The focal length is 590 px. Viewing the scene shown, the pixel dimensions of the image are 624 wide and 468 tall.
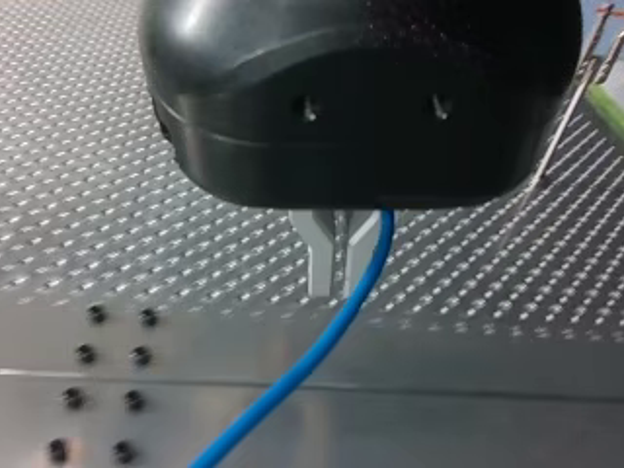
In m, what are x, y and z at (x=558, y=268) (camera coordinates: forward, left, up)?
(0.481, -0.197, -0.028)

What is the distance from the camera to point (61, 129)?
1.673ft

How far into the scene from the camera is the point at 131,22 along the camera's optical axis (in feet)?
2.418

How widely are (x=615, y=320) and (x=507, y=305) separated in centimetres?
8.2

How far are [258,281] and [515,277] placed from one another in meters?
0.202

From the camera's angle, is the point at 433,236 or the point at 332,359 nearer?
the point at 332,359

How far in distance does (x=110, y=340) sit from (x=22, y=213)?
13.7 centimetres

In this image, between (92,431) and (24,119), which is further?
(24,119)

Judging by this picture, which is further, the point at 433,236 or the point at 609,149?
the point at 609,149

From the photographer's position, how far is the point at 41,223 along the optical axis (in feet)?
1.349

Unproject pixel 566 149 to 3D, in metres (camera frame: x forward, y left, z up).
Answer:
(0.664, -0.279, 0.093)

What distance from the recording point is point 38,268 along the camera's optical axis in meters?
0.374

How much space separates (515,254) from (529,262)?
0.039 ft

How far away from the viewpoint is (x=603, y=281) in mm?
478

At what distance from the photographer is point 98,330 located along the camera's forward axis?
343mm

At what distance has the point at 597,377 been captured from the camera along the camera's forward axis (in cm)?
39.0

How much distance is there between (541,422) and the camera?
13.82 inches

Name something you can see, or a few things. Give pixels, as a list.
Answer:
- blue cable (305,365)
- clip (609,34)
